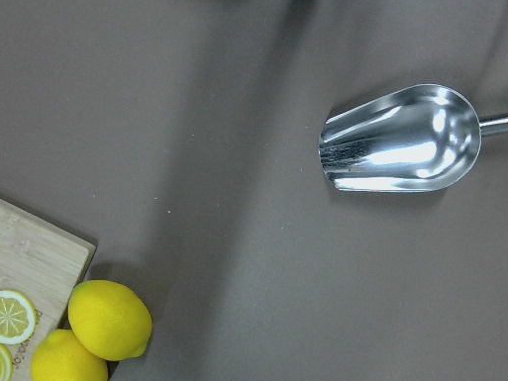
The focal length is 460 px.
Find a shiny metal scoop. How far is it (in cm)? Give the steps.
Position in the image: (411, 140)
Opposite edges: (440, 85), (468, 171)
Size in the image = sqrt((468 - 440)^2 + (171 - 85)^2) = 90 px
True size ≈ 8.2 cm
Distance from the camera = focal length * true size / size in the image = 460 * 8.2 / 90 = 41.9 cm
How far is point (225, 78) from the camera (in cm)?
45.8
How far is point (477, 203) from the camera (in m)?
0.462
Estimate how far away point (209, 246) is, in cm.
47.6
